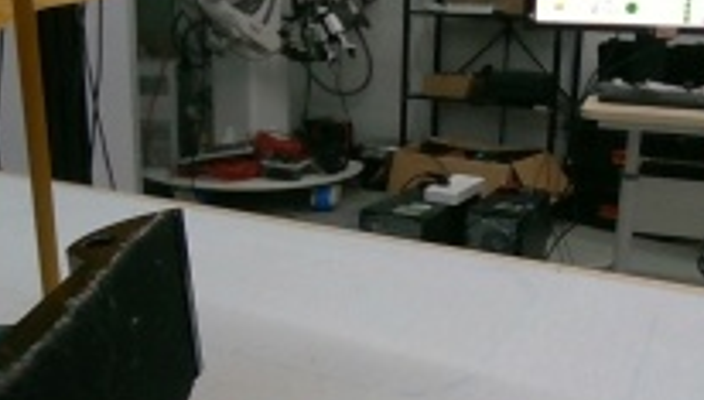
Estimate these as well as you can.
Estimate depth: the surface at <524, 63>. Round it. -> 3.4 m
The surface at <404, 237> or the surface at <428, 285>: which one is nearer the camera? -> The surface at <428, 285>
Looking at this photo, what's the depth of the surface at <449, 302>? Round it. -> 0.4 m
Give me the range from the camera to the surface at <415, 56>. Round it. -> 3.6 m
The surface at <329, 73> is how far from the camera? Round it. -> 3.7 m
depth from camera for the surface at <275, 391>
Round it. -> 0.3 m
